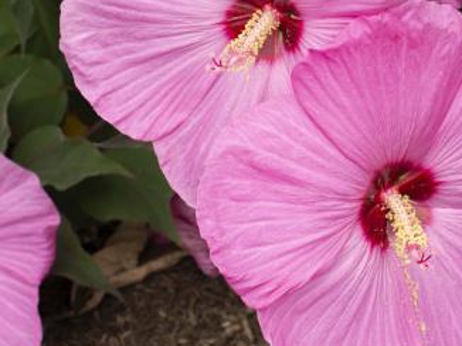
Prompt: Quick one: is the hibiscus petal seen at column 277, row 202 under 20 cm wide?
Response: Yes

